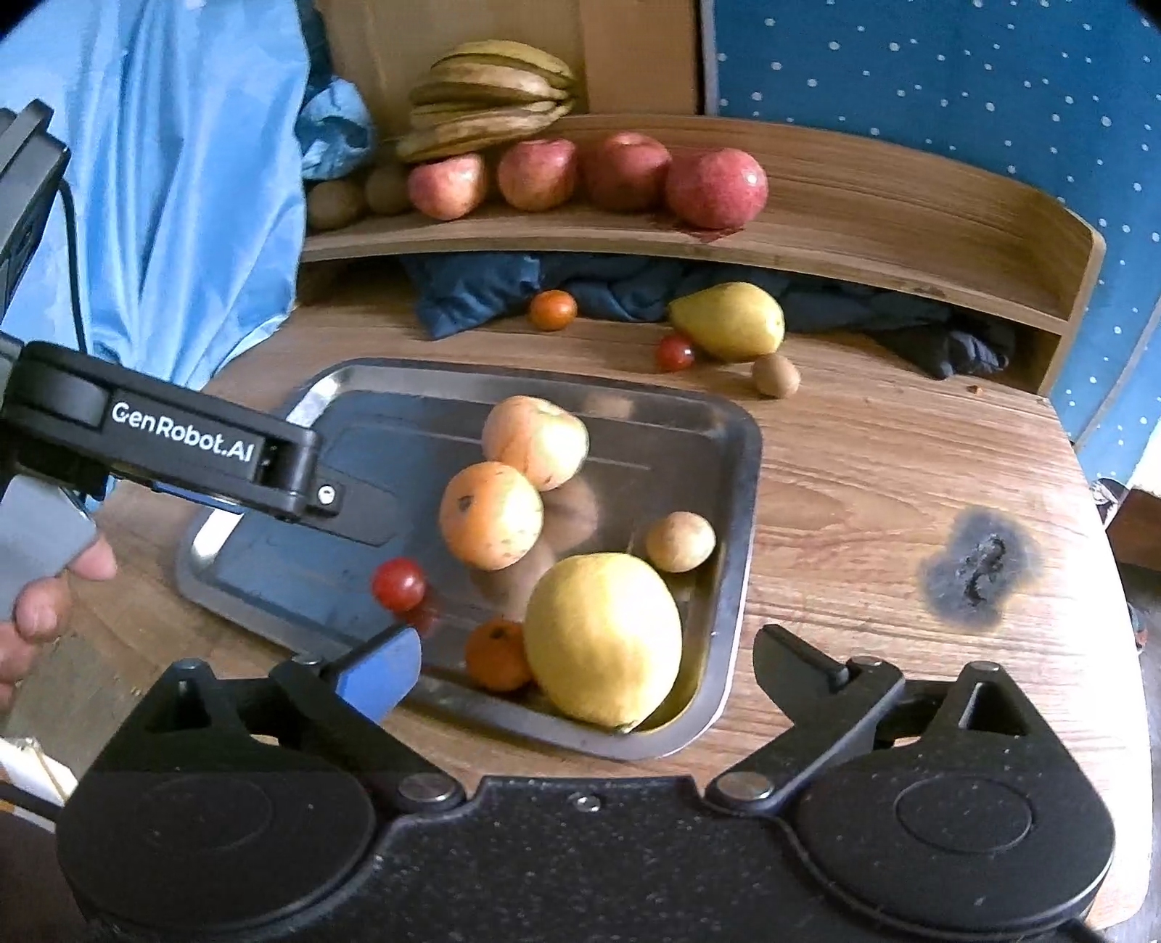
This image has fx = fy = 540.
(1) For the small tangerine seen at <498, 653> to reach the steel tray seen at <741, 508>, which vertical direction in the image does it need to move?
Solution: up
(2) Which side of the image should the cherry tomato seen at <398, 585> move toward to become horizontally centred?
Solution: right
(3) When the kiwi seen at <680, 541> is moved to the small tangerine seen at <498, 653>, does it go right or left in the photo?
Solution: left
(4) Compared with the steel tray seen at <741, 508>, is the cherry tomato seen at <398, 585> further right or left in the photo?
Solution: left
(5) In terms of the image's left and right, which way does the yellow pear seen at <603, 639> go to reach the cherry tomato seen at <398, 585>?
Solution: left
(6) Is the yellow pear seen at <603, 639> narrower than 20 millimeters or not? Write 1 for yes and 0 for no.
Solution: 0
